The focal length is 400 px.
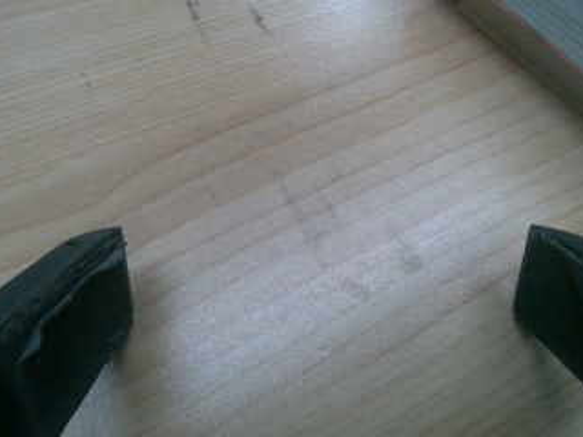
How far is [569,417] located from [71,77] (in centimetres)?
16.9

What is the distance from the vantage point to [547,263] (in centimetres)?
7.8

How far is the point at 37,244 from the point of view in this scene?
0.10 m

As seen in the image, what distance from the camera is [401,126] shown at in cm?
12.3

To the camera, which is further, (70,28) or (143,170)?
(70,28)

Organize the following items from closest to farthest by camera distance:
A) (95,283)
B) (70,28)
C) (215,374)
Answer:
1. (95,283)
2. (215,374)
3. (70,28)

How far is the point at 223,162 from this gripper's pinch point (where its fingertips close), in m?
0.04

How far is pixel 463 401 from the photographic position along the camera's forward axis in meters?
0.09

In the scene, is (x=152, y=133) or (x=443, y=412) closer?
(x=443, y=412)

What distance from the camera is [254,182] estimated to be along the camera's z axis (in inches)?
4.48

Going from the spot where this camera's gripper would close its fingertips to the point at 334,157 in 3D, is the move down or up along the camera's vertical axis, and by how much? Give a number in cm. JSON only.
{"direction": "up", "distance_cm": 2.6}

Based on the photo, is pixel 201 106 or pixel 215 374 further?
pixel 201 106

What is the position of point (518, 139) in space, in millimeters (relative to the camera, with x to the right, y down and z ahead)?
(69, -24, 121)

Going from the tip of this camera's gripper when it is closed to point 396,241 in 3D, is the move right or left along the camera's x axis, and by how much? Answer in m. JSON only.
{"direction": "right", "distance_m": 0.021}

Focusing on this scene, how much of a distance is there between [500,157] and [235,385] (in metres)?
0.10

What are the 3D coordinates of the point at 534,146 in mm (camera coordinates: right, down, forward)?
(73, -22, 120)

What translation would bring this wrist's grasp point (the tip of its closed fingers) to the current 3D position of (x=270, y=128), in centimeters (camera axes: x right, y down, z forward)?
(-1.3, -3.5, 0.9)

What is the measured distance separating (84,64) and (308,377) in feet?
0.41

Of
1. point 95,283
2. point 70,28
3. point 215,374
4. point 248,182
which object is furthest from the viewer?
point 70,28

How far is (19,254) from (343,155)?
9.4 centimetres

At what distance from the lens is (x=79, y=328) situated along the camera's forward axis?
67mm

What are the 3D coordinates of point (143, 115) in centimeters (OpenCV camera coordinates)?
(-4.7, -3.3, 12.4)

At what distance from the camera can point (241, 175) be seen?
0.377 feet

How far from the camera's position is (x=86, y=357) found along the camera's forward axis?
0.227 feet

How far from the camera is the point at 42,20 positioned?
0.14 m

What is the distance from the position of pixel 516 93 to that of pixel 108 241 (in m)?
0.13

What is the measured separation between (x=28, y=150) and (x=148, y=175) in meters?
0.04
